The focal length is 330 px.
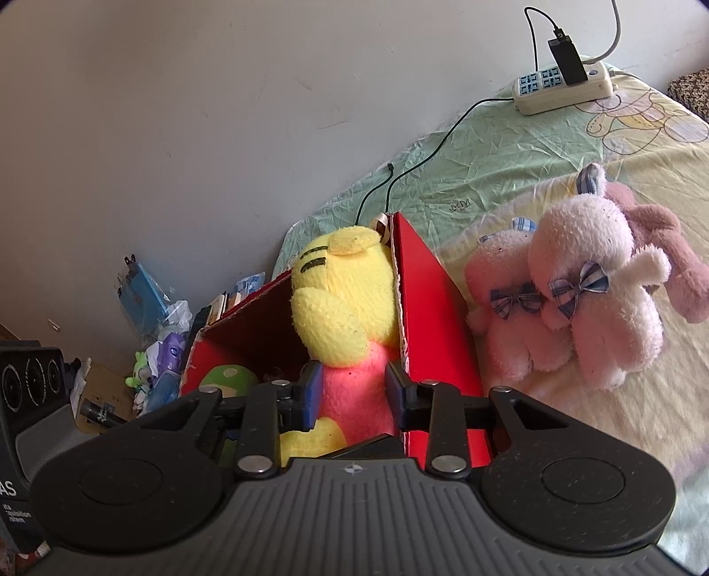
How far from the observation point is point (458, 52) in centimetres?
45.9

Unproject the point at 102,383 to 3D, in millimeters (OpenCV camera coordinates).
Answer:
(-989, 373, 982)

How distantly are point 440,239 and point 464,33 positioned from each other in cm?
39.9

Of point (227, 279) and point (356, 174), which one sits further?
point (227, 279)

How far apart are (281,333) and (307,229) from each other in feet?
1.197

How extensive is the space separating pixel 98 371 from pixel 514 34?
5.359 ft

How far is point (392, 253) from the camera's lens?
0.217 meters

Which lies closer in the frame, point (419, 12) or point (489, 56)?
point (419, 12)

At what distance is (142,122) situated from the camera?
551 mm

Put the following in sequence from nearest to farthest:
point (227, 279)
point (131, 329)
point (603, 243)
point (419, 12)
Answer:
point (603, 243), point (419, 12), point (227, 279), point (131, 329)

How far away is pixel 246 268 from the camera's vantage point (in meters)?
0.862

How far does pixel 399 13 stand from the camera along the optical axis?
0.417 metres

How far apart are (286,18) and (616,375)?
65.3 centimetres

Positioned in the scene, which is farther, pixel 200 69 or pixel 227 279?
pixel 227 279

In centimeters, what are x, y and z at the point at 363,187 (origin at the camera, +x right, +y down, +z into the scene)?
(1.7, -19.7, 62.8)

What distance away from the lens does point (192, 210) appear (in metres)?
0.730

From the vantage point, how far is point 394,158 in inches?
24.35

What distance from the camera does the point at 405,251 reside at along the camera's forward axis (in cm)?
22.2

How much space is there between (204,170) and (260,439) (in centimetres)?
73.0

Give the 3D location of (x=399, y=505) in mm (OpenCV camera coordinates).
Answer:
(7, 36, 46)

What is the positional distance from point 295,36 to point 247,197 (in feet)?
1.221

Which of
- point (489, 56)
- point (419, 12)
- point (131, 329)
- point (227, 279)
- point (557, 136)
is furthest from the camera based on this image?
point (131, 329)

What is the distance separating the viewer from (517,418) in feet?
0.228
